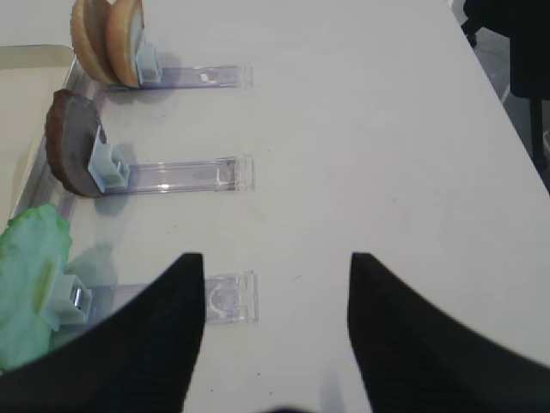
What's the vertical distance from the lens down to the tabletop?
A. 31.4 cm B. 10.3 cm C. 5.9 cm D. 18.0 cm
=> A. 31.4 cm
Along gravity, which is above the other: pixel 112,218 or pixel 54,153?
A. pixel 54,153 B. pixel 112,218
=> A. pixel 54,153
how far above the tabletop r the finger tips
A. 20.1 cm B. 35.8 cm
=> A. 20.1 cm
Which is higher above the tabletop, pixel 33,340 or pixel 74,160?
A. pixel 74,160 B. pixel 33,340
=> A. pixel 74,160
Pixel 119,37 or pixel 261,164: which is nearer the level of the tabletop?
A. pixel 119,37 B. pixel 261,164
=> B. pixel 261,164
